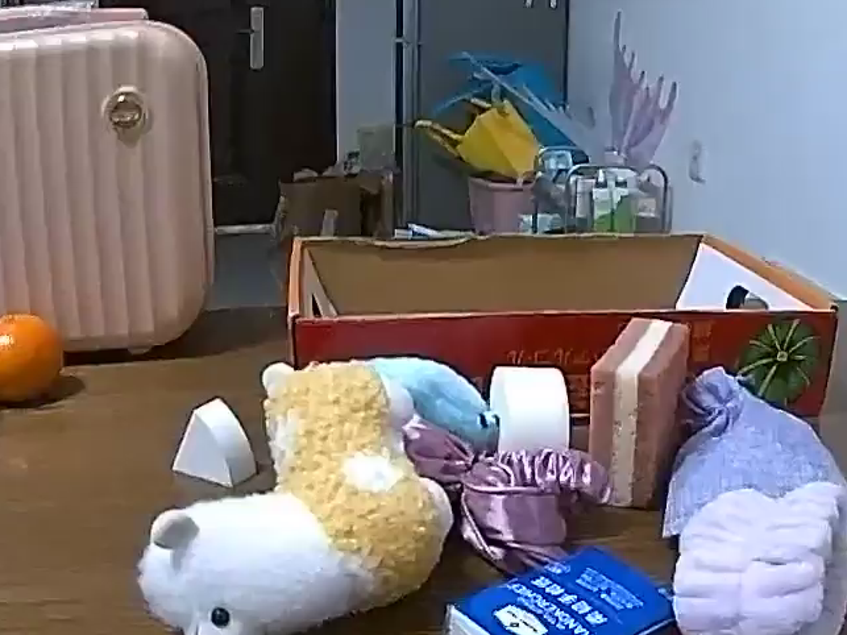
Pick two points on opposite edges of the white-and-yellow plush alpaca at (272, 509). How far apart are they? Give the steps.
True span ~ 10.9 cm
Endpoints: (140, 568), (403, 452)
Span in the image = sqrt((403 - 140)**2 + (568 - 452)**2) = 287 px
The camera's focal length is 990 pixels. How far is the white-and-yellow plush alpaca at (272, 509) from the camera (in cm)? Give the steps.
Distance = focal length * true span / span in the image = 990 * 10.9 / 287 = 37.6 cm
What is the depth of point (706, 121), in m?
1.997
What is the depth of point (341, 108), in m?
4.722
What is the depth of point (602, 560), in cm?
37.7
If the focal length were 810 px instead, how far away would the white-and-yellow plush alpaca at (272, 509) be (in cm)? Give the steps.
Distance = focal length * true span / span in the image = 810 * 10.9 / 287 = 30.8 cm
